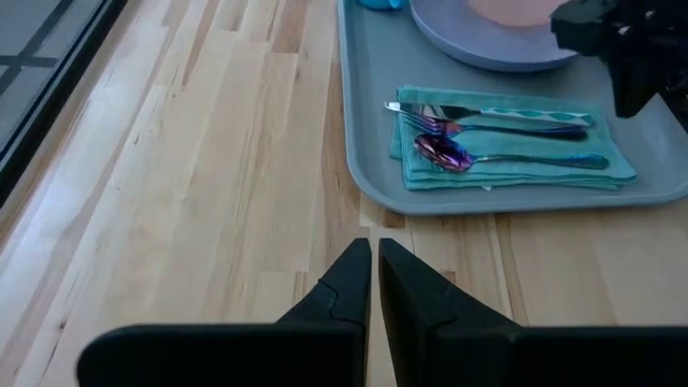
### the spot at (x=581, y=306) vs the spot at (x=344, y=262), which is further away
Farther: the spot at (x=581, y=306)

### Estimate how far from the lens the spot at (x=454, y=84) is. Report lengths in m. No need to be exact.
Depth: 0.42 metres.

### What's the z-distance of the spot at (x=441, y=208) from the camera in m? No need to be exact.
I'd estimate 0.33 metres.

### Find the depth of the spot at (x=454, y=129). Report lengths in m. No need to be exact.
I'd say 0.38 metres.

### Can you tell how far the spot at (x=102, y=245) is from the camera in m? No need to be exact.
0.33 metres or so.

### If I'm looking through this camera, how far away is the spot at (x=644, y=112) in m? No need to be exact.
Estimated at 0.39 metres.

